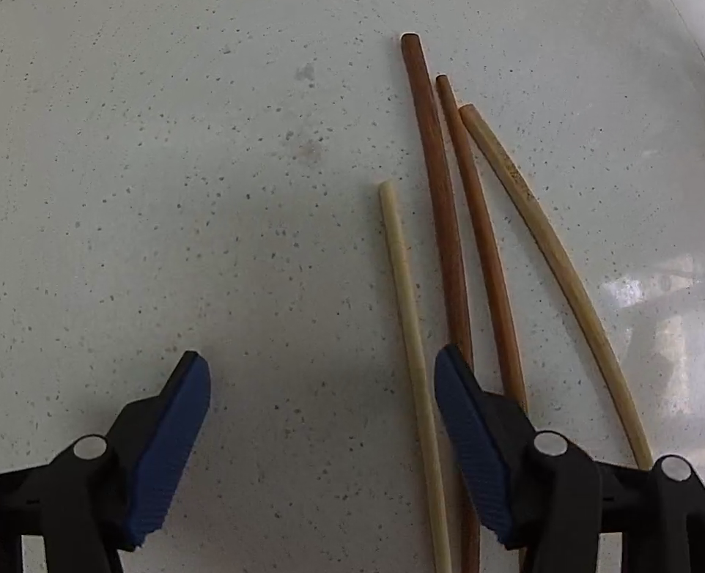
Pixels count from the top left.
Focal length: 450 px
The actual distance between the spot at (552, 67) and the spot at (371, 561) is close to 0.21 m.
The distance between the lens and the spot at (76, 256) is 0.12 m.
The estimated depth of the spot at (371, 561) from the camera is 0.12 m.
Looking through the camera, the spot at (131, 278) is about 0.13 m away.
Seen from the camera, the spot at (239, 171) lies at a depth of 0.14 m.
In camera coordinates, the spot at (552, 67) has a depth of 0.18 m.
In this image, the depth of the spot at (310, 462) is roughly 0.13 m.
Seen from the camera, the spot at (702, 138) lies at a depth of 0.20 m.
